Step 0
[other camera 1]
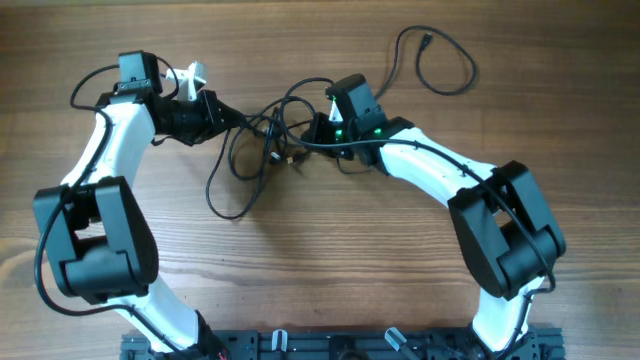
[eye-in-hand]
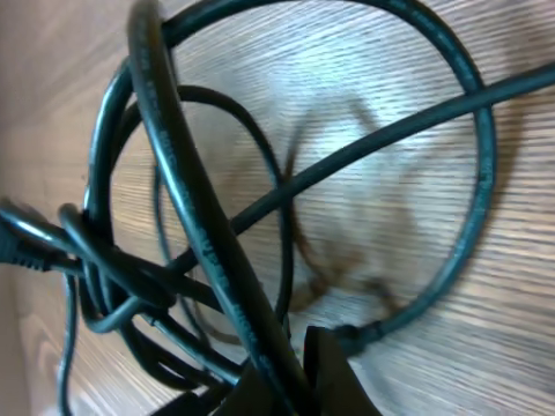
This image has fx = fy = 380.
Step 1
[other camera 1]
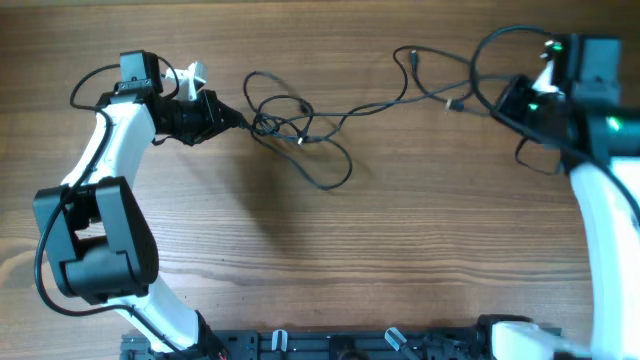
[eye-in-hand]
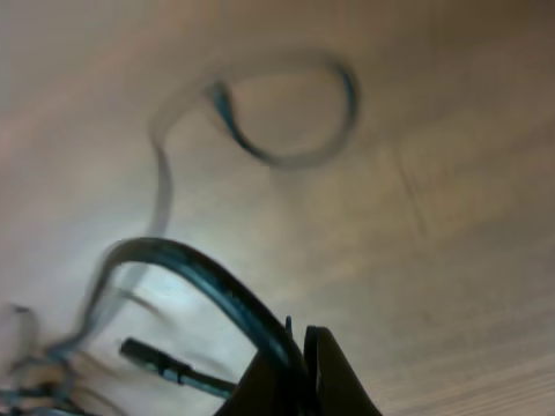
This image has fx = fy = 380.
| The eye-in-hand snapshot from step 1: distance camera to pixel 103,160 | 47.0 centimeters |
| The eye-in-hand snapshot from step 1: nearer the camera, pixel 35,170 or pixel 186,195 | Pixel 186,195 |
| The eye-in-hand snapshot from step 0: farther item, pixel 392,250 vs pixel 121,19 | Pixel 121,19 |
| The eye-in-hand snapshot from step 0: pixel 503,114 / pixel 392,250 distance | 5.9 centimeters |
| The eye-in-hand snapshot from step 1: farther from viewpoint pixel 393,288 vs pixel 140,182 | Pixel 140,182 |
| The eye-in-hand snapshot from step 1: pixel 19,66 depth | 52.8 centimeters |
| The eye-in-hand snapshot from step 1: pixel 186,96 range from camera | 43.6 centimeters |
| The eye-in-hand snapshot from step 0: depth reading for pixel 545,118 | 10.0 centimeters |
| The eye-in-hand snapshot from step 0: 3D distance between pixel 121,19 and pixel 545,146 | 28.0 centimeters |
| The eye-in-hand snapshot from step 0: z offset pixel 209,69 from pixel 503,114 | 10.0 centimeters |
